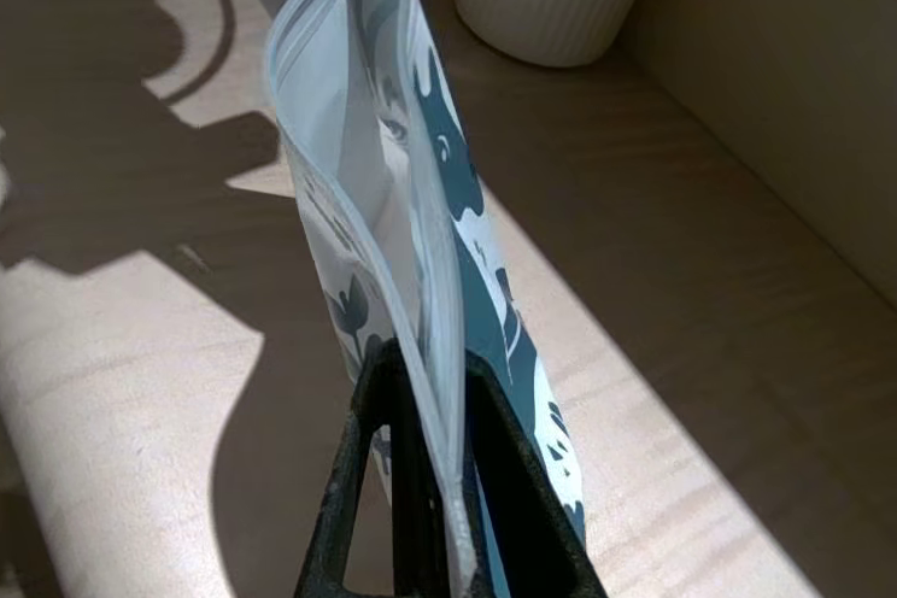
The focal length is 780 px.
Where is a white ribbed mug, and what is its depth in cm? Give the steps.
Pixel: (543, 1)
Edges: (458, 9), (628, 9)
Apparent size = 628 - 458 = 170 px
Physical size ≈ 8.6 cm
Distance = focal length * physical size / apparent size = 780 * 8.6 / 170 = 39.5 cm
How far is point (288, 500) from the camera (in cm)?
24.0
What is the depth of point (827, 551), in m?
0.266
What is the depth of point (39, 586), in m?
0.962
